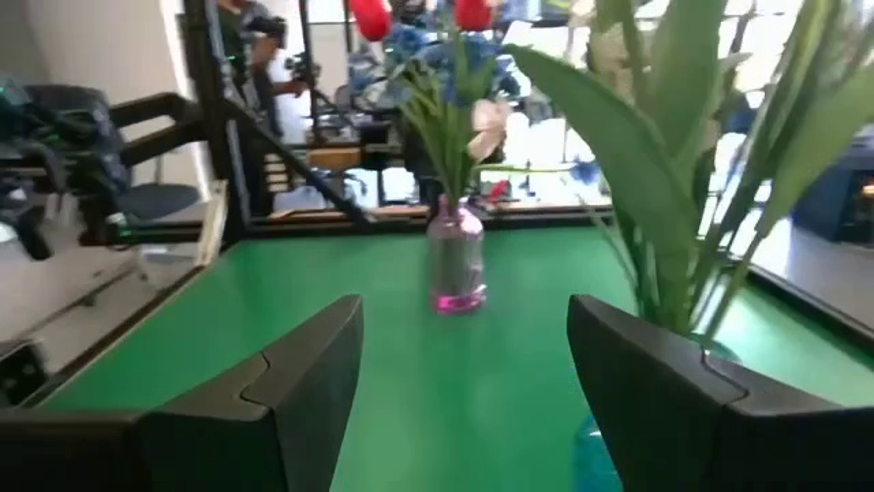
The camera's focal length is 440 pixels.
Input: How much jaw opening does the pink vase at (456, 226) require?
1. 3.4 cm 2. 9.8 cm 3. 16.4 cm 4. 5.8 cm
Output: 4.
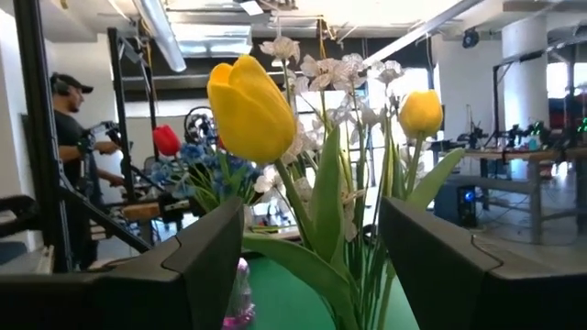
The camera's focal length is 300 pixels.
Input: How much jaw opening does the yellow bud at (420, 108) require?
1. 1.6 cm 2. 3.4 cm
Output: 2.
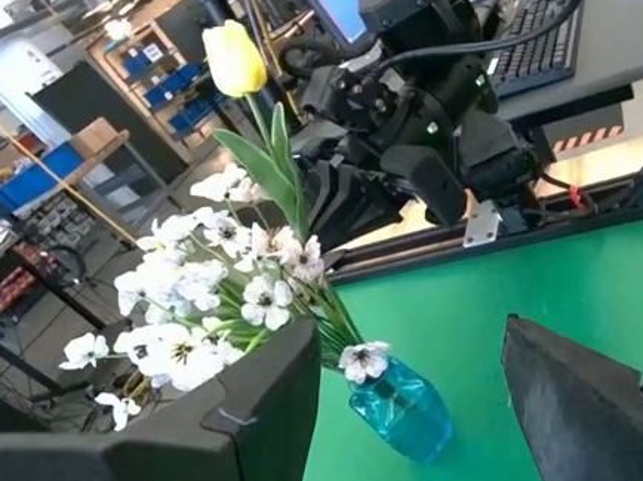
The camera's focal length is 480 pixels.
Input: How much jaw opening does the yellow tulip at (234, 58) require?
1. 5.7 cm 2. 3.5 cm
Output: 2.
